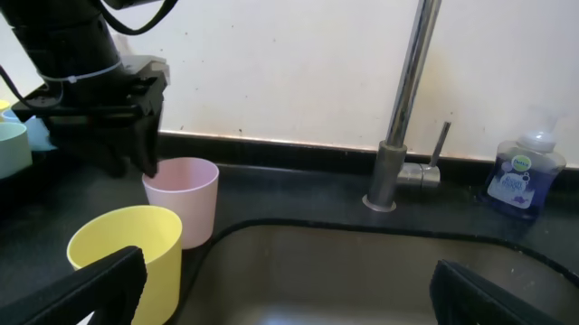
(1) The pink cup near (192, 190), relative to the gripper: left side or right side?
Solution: The side of the gripper that the pink cup near (192, 190) is on is the left.
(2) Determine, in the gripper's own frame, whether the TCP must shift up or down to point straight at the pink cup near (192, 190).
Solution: For pointing at the pink cup near (192, 190), the required vertical shift in the gripper frame is down.
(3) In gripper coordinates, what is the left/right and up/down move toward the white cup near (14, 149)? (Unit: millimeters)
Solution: The in-plane displacement from the gripper axis to the white cup near (14, 149) amounts to 344 millimeters to the left and 81 millimeters down.
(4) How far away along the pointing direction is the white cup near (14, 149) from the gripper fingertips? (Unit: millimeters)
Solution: Along the tool axis, the white cup near (14, 149) sits beyond the tool tip by 251 millimeters.
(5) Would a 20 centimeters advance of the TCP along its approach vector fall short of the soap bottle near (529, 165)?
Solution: Yes
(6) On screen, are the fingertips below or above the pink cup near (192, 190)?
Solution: In the 2D image, the fingertips are below the pink cup near (192, 190).
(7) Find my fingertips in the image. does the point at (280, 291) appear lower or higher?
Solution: In the image, the point at (280, 291) appears lower than the fingertips.
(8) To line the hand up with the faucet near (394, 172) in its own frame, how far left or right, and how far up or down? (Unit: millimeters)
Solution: The in-plane displacement from the gripper axis to the faucet near (394, 172) amounts to 139 millimeters to the right and 126 millimeters down.
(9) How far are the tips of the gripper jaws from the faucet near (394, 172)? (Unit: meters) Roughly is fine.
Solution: The separation between the fingertips and the faucet near (394, 172) measures 0.34 meters.
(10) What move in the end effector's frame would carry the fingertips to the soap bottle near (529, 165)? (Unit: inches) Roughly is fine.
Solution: The TCP reaches the soap bottle near (529, 165) after a tool-frame translation of 13 inches to the right, 5 inches down and 11 inches forward.
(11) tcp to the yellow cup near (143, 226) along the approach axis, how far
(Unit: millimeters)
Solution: Looking down the gripper's axis, the fingertips are behind the yellow cup near (143, 226) by 128 millimeters.
